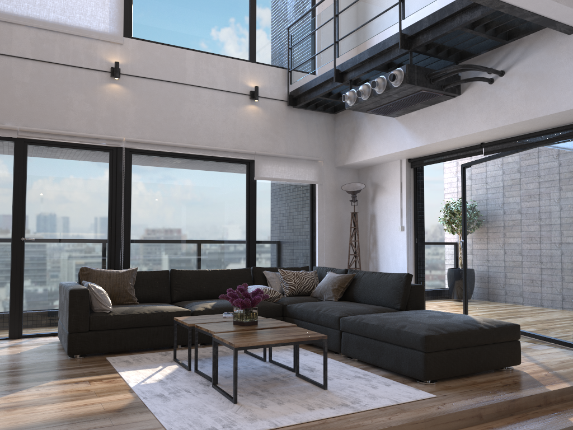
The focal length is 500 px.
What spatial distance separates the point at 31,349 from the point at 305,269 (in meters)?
3.06

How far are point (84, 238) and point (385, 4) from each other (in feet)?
13.1

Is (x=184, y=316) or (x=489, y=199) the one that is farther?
(x=489, y=199)

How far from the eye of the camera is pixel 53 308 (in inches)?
206

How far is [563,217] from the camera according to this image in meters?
4.84

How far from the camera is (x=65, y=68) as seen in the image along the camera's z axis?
17.4ft

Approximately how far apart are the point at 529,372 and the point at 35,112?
5.17 metres

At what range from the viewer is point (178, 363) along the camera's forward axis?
394 cm

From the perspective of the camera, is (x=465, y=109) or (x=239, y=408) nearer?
(x=239, y=408)

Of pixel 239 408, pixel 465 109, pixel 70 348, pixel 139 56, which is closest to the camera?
pixel 239 408

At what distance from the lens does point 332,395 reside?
3114mm

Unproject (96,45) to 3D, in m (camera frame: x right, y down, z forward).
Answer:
(-2.09, -1.96, 5.47)

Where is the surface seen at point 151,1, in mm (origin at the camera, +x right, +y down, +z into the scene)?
(-1593, -2601, 5851)

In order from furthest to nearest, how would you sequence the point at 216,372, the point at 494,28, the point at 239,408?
the point at 494,28 → the point at 216,372 → the point at 239,408

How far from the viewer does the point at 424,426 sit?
2698mm

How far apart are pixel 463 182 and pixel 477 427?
4.24 m

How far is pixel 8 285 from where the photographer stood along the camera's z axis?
5018 millimetres

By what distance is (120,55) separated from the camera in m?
5.59

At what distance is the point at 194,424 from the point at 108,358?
5.98 ft

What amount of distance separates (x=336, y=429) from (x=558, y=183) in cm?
369

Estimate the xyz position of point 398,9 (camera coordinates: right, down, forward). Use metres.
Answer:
(1.08, -2.04, 4.76)

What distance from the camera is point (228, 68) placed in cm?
622

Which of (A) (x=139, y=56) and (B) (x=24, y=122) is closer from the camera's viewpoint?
(B) (x=24, y=122)
